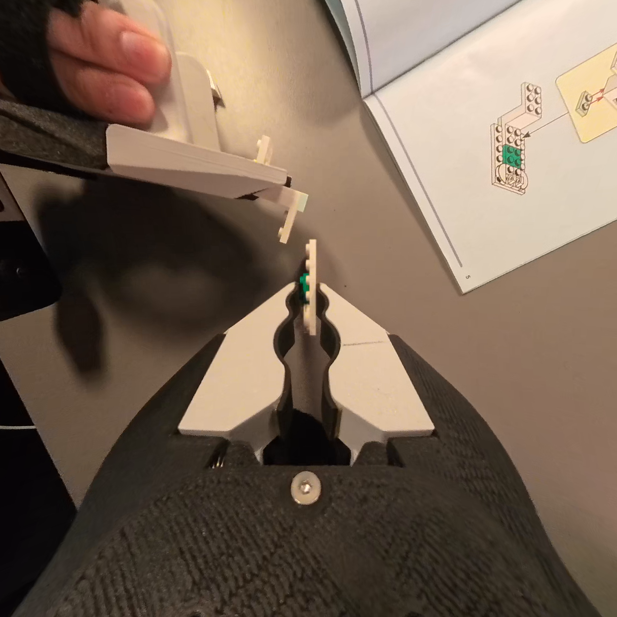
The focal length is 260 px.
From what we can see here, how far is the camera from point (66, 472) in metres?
0.19

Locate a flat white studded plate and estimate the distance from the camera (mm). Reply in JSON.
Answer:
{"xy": [312, 267], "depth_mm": 131}

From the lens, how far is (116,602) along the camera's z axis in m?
0.04

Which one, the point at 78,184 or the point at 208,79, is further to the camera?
the point at 78,184

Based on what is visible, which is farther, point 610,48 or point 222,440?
point 610,48

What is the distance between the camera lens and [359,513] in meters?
0.05

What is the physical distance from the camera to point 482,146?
0.14m

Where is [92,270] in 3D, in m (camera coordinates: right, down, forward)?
(-0.148, -0.026, 0.177)

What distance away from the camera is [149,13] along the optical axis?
0.09 metres

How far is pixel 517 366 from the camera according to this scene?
0.502ft

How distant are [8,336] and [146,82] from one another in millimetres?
210

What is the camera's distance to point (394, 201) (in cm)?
15.4

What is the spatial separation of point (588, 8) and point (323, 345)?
22.0 cm

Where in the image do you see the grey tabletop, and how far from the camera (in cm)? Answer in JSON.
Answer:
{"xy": [433, 334], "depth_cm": 15.7}

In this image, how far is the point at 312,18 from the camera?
0.495 feet

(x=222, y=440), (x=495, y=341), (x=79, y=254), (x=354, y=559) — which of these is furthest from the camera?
(x=79, y=254)

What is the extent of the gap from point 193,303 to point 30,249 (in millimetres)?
94

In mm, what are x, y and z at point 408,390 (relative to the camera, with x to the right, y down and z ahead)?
(29, 24, 74)

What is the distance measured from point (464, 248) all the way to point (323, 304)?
9.5 cm
